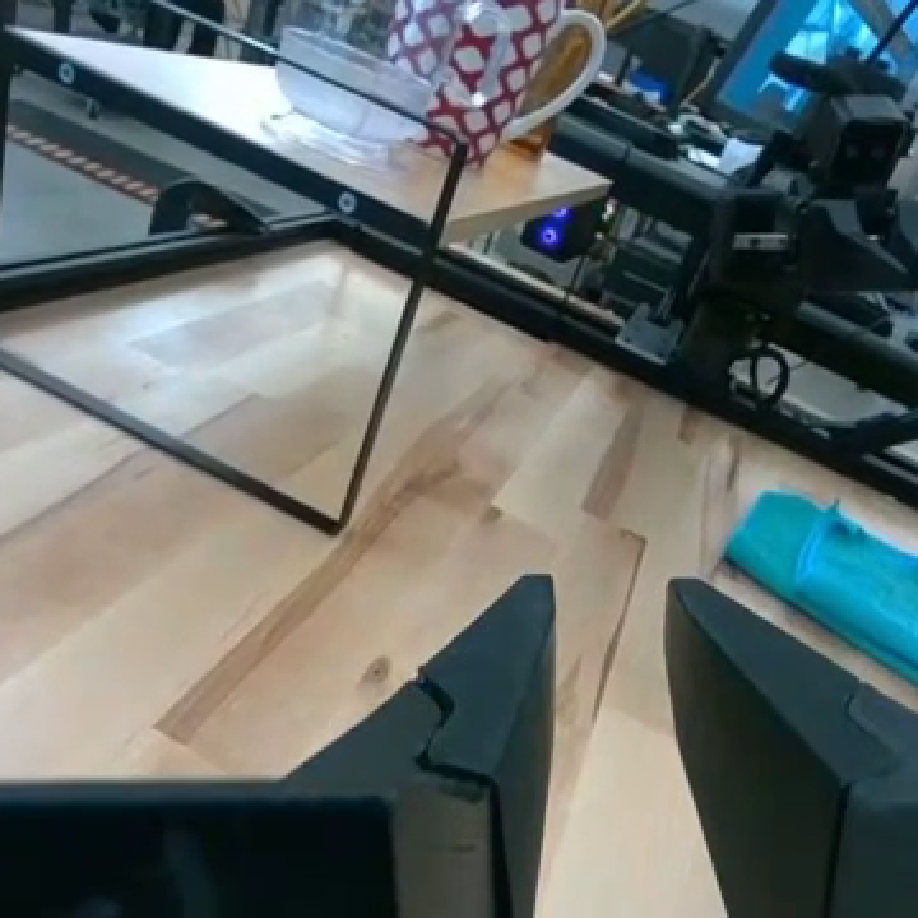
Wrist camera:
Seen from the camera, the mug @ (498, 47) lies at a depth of 44cm.
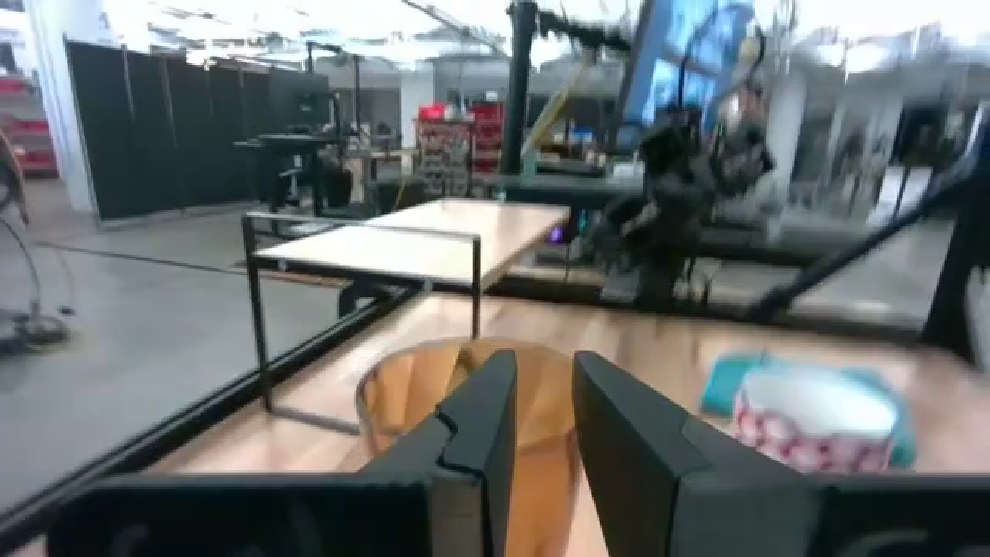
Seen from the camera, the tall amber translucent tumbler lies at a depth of 22cm.
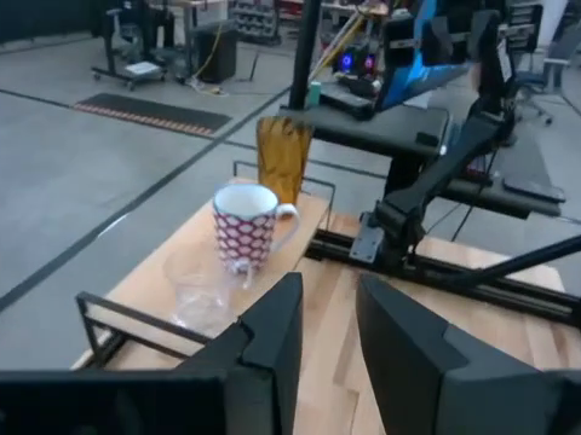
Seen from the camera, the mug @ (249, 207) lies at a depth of 51cm.
